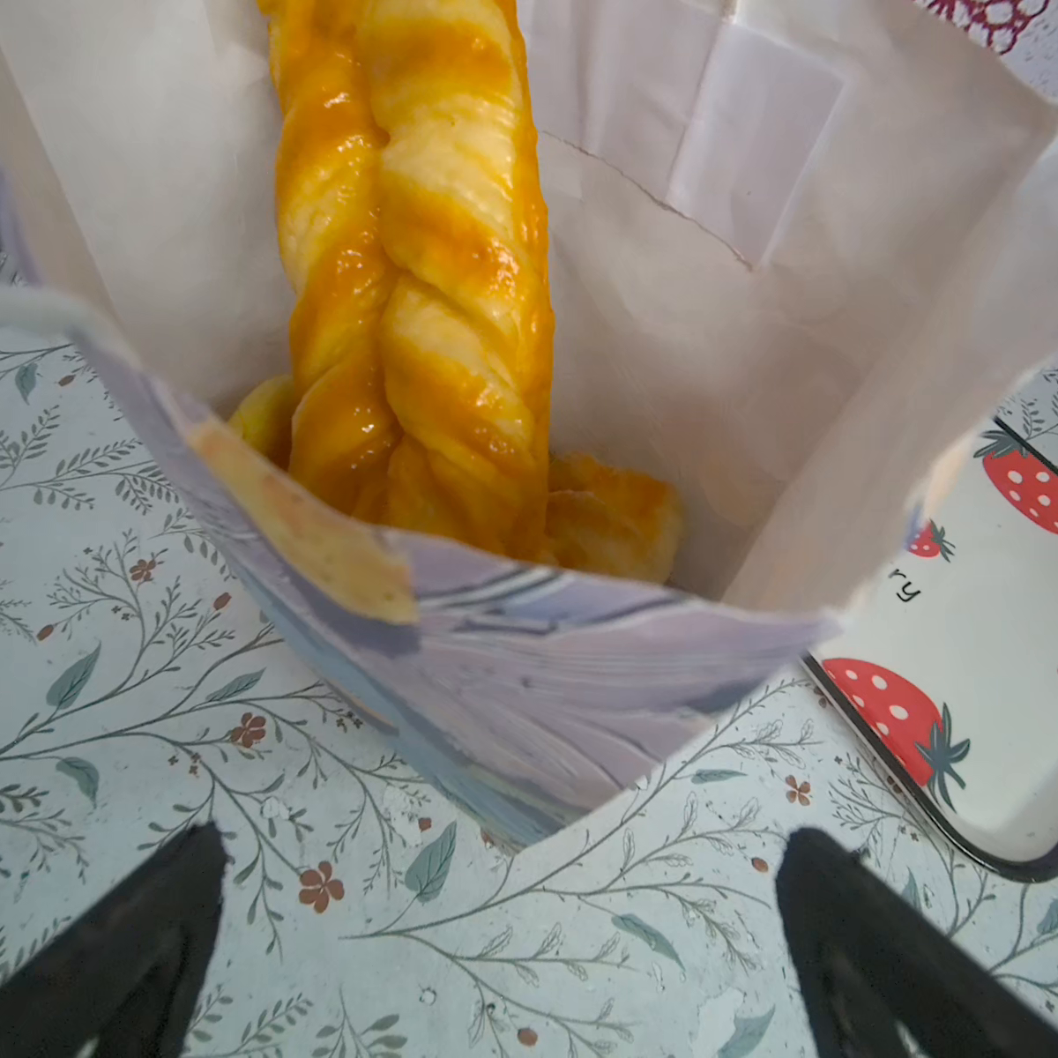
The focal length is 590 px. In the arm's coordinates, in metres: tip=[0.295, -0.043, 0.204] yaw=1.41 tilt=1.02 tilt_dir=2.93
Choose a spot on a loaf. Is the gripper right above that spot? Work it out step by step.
Loaf: pixel (428, 274)
Spot straight below the gripper: (464, 898)
Offset right in the picture: about -0.020 m
Offset up in the picture: about 0.114 m
Picture right, in the arm's axes = (cos(yaw), sin(yaw)) = (cos(1.41), sin(1.41)) = (0.160, 0.987)
Picture up, in the arm's axes = (-sin(yaw), cos(yaw)) = (-0.987, 0.160)
Move = offset right * picture right + offset up * picture up = -0.020 * (0.160, 0.987) + 0.114 * (-0.987, 0.160) = (-0.116, -0.001) m
Goal = tip + move = (0.295, -0.043) + (-0.116, -0.001) = (0.179, -0.044) m
Distance to move = sqrt((-0.116)^2 + (-0.001)^2) = 0.116 m
Lined up (within 0.02 m)? 0.116 >= 0.02, so no
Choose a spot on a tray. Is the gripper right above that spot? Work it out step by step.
Tray: pixel (1031, 642)
Spot straight below the gripper: (464, 898)
Offset right in the picture: about 0.333 m
Offset up in the picture: about 0.121 m
Picture right, in the arm's axes = (cos(yaw), sin(yaw)) = (cos(1.41), sin(1.41)) = (0.160, 0.987)
Picture up, in the arm's axes = (-sin(yaw), cos(yaw)) = (-0.987, 0.160)
Move = offset right * picture right + offset up * picture up = 0.333 * (0.160, 0.987) + 0.121 * (-0.987, 0.160) = (-0.066, 0.348) m
Goal = tip + move = (0.295, -0.043) + (-0.066, 0.348) = (0.229, 0.305) m
Distance to move = sqrt((-0.066)^2 + 0.348^2) = 0.354 m
Lined up (within 0.02 m)? 0.354 >= 0.02, so no
